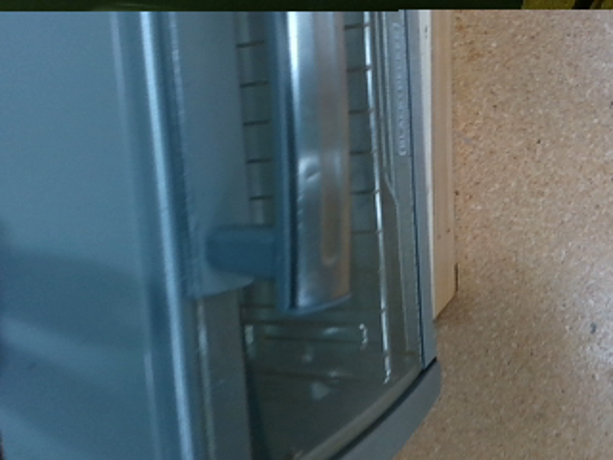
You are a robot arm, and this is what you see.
* **the point at column 200, row 355 ↔ the point at column 535, row 275 distance (cm):** 25.4
* **the point at column 431, row 376 ↔ the point at column 535, row 407 distance (cm):** 10.8
* **the point at column 357, row 62 ↔ the point at column 322, row 365 distance (cm):** 14.5
* **the point at column 357, row 62 z distance from camera (cm):** 25.7
* **farther one between the point at column 544, row 313 and the point at column 431, row 376:** point at column 544, row 313
